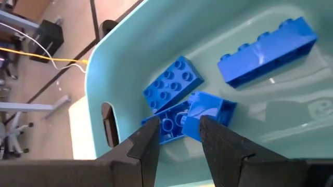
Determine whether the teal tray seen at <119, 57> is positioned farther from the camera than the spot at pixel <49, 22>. no
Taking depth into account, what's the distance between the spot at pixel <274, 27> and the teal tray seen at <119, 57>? 14.3 cm
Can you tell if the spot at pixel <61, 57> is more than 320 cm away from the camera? no
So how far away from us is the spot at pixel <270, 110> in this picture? 14.0 cm
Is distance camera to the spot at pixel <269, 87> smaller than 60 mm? no
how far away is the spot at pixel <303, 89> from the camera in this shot 12.9 cm
